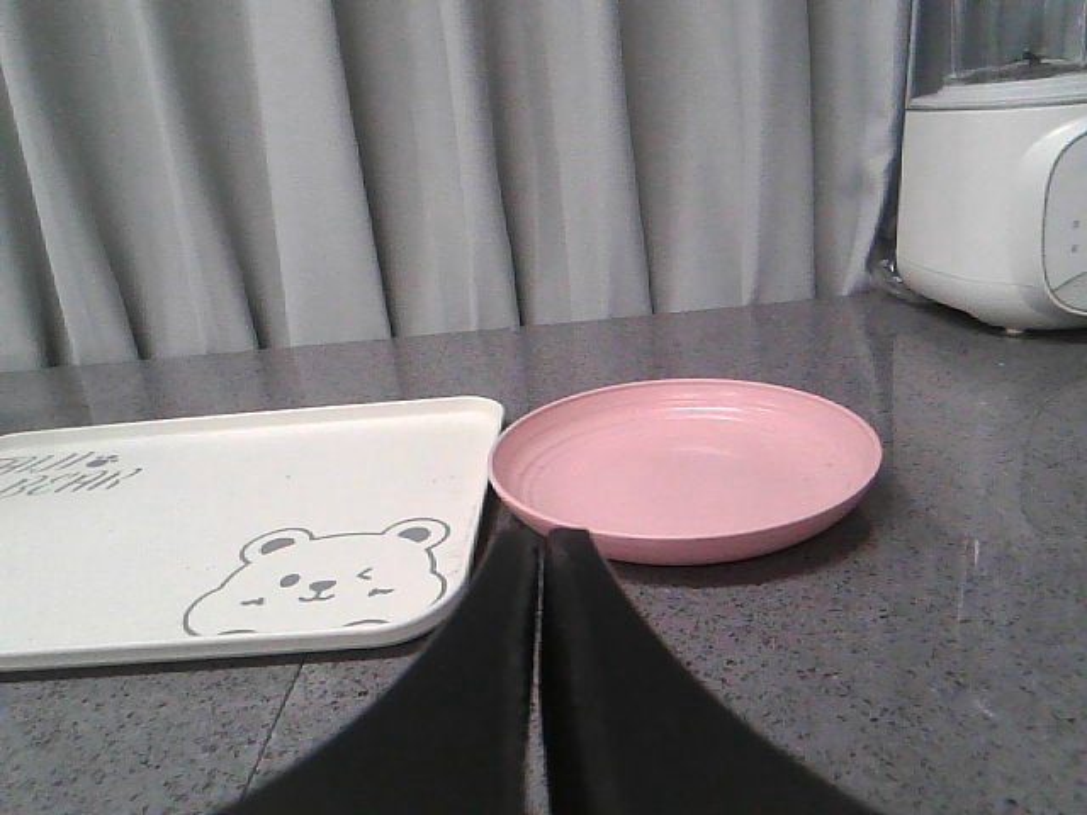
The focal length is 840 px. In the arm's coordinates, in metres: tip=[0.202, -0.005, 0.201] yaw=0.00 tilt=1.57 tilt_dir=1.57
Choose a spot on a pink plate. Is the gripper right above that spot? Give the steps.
Pink plate: pixel (688, 467)
Going straight down, the gripper lands: below the picture
Error right in the picture ≈ 0.068 m
Error up in the picture ≈ 0.307 m
Picture right, in the arm's axes = (cos(yaw), sin(yaw)) = (cos(0.00), sin(0.00)) = (1.000, 0.000)
Picture up, in the arm's axes = (-sin(yaw), cos(yaw)) = (0.000, 1.000)
Move = error right × picture right + error up × picture up = 0.068 × (1.000, 0.000) + 0.307 × (0.000, 1.000) = (0.068, 0.307) m
Goal = tip + move = (0.202, -0.005) + (0.068, 0.307) = (0.270, 0.302) m
Length of the move = √(0.068² + 0.307²) = 0.314 m
Lined up (within 0.02 m)? 0.314 ≥ 0.02, so no
